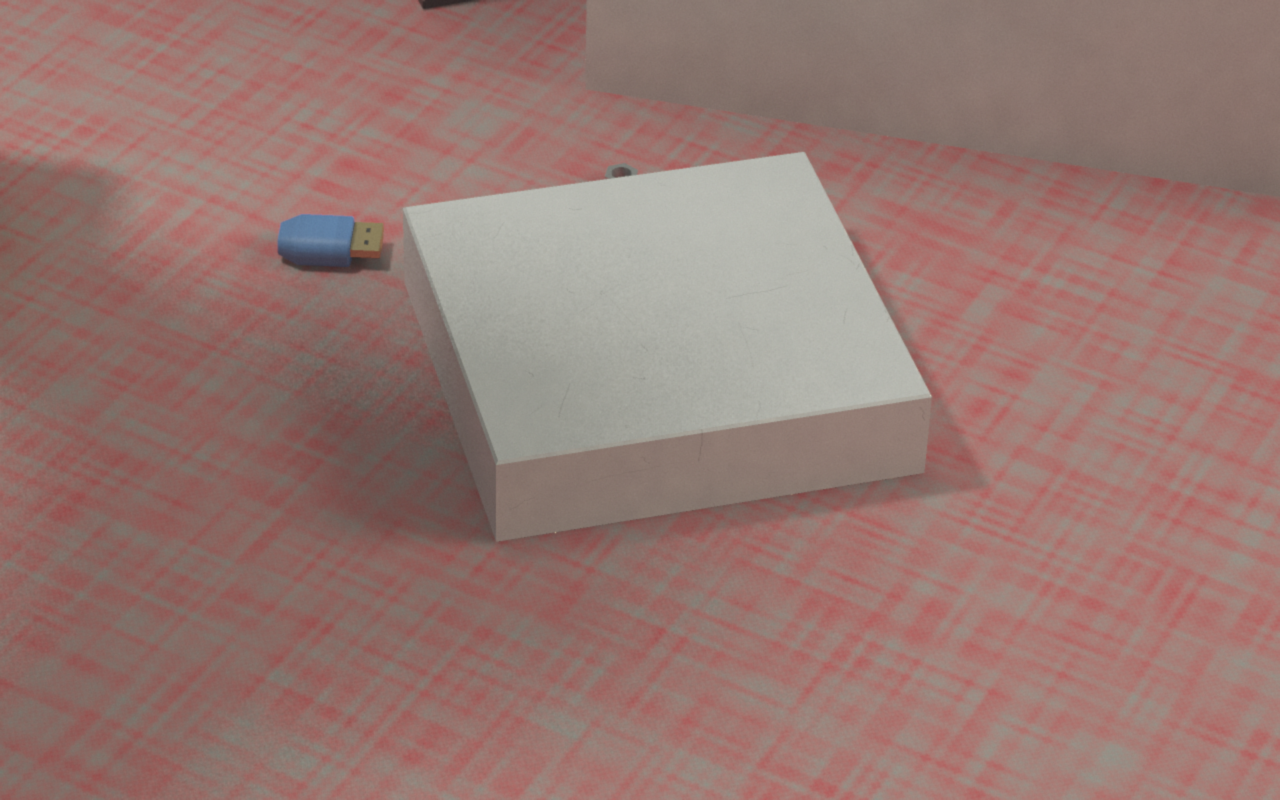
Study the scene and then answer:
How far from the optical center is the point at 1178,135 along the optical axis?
1101 mm

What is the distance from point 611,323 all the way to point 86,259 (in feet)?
0.569

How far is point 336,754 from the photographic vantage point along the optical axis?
0.909m

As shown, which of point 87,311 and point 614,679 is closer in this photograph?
point 614,679

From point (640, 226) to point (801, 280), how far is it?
53 millimetres

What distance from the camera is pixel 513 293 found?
1.011 m

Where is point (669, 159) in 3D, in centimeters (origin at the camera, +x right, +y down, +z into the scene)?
(0.9, -7.6, 111.4)

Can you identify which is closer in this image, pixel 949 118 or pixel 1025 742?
pixel 1025 742

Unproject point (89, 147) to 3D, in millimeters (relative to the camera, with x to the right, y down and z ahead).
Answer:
(-174, -80, 1112)

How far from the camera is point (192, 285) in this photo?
1.059 meters

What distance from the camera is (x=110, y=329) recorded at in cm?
104.1

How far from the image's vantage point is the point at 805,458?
38.70 inches

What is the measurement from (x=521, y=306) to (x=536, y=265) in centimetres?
2.0

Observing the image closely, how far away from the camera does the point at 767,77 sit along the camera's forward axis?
112.4 centimetres

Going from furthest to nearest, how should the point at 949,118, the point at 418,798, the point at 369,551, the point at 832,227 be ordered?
the point at 949,118
the point at 832,227
the point at 369,551
the point at 418,798

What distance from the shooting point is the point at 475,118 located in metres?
1.129

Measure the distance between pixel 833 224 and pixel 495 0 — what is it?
195mm
